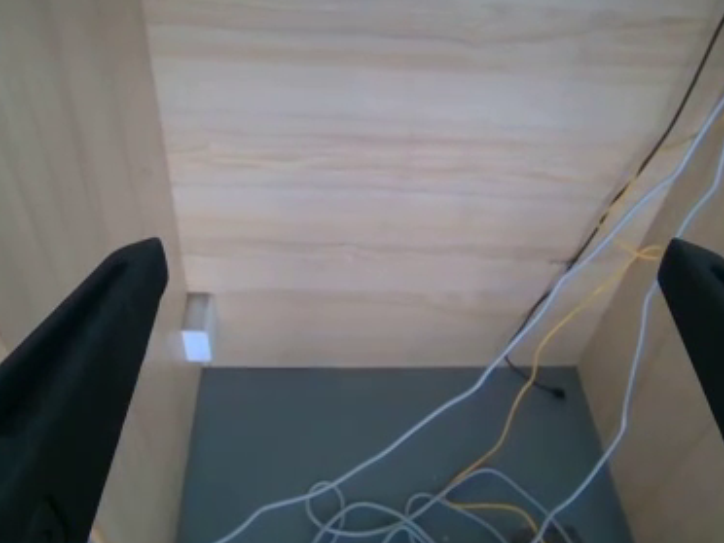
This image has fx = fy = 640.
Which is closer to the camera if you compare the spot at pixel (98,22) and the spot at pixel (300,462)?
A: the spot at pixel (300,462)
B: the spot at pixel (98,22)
B
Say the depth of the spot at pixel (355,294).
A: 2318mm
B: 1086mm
B
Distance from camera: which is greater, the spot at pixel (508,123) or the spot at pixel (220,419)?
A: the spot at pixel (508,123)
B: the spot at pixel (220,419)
B
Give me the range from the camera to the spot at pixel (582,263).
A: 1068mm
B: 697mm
A
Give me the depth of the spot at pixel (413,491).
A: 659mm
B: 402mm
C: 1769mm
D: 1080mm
D
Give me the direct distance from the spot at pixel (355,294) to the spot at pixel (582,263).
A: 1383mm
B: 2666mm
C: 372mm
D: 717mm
C
